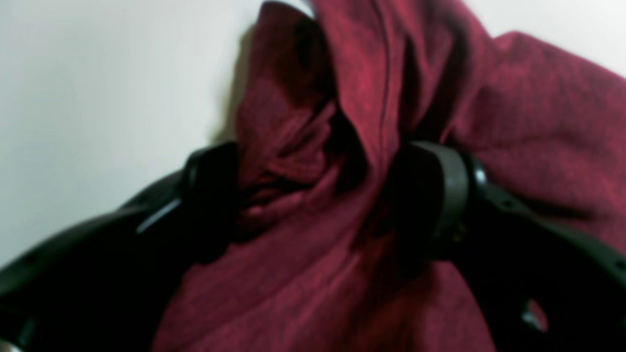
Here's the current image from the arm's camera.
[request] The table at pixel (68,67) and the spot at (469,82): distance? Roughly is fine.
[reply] 15 cm
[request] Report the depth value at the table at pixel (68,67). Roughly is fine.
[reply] 11 cm
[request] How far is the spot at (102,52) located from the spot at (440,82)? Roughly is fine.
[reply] 13 cm
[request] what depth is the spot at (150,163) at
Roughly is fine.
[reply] 11 cm
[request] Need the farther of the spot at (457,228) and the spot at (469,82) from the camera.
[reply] the spot at (469,82)
